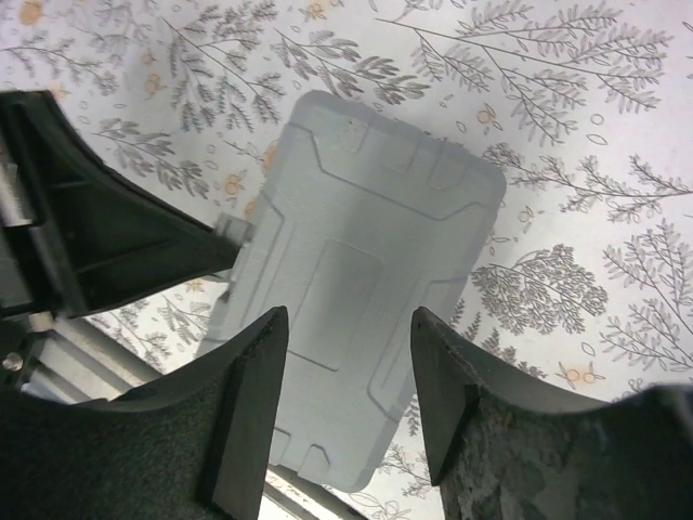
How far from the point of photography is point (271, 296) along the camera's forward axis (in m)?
0.223

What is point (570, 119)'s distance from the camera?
0.791ft

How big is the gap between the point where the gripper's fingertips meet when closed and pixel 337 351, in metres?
0.077

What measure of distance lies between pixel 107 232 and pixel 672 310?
299 millimetres

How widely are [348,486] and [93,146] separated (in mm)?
300

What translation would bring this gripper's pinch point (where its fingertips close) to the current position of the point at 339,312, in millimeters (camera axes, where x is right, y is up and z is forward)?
(-5, -6, 70)

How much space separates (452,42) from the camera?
25.5cm

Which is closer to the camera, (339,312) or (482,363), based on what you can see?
(482,363)

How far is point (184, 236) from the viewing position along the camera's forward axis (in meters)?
0.221

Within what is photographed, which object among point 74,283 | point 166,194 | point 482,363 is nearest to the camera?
point 482,363

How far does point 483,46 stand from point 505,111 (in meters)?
0.041

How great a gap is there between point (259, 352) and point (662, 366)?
0.781 feet

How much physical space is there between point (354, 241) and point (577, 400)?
0.502 feet

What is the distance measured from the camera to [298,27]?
10.93 inches

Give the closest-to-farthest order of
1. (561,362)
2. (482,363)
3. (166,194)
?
(482,363), (561,362), (166,194)

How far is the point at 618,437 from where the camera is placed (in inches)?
1.52

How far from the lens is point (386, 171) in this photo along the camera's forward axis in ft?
0.696

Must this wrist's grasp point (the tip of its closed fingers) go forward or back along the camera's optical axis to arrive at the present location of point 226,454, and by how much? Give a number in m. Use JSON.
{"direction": "back", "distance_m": 0.072}

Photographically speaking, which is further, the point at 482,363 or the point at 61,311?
the point at 61,311

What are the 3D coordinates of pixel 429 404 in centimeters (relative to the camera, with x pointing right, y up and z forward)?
(2.1, -3.7, 11.3)

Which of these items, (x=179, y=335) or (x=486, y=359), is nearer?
(x=486, y=359)

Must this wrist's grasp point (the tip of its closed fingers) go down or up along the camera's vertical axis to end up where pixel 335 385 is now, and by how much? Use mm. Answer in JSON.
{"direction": "down", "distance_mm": 45}

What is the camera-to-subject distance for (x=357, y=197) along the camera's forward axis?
8.44 inches

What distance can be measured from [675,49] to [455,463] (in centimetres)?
26.2

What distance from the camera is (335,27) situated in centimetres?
27.2

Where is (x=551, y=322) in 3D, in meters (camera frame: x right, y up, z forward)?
(0.118, -0.034, 0.247)

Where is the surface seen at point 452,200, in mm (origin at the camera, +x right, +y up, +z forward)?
(50, 32, 210)
